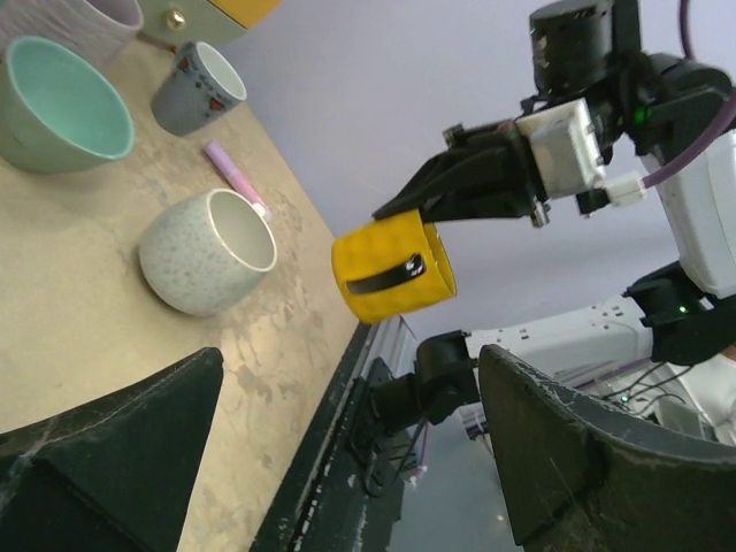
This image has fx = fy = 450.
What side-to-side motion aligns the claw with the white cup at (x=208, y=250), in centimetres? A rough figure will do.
11cm left, roughly.
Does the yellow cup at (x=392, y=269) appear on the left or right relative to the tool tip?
My answer: right.
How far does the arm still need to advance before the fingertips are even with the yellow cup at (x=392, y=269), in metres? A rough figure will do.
Something like 0.15m.
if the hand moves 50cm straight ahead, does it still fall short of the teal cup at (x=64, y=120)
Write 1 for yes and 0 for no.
0
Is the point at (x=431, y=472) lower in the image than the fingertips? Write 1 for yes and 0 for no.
1.
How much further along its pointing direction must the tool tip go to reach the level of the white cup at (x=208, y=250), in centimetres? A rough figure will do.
16cm from the fingertips.
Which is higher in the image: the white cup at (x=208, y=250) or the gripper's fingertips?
The white cup at (x=208, y=250) is higher in the image.
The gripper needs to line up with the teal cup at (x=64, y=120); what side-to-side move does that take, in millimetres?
About 230mm left.
